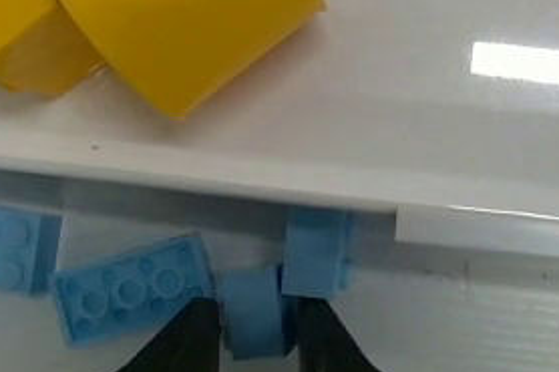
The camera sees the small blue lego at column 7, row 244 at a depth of 15 cm.
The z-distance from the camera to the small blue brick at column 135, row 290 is 16 cm.
